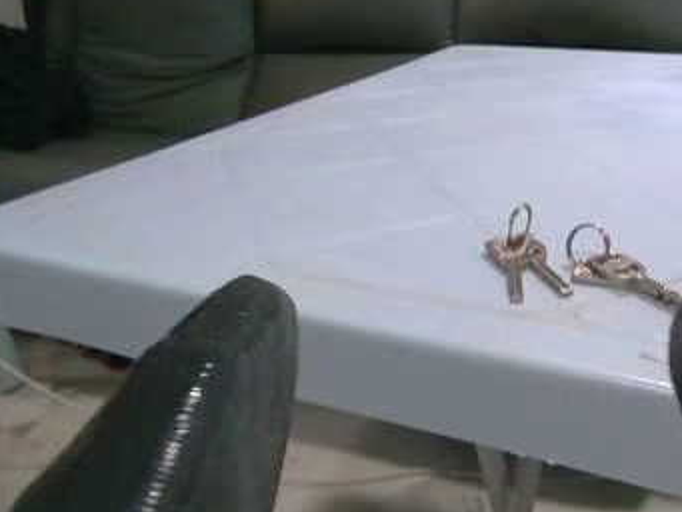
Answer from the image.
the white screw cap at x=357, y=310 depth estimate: no white screw cap in view
closer to camera (point x=213, y=369 vs the keys at x=613, y=269): point x=213, y=369
far object point x=259, y=379 vs point x=293, y=187: point x=293, y=187
